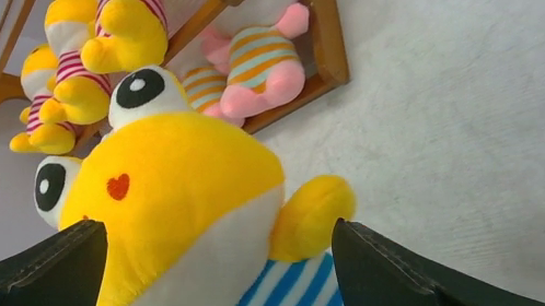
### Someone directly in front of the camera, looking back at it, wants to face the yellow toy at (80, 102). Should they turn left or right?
right

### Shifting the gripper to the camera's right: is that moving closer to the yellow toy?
no

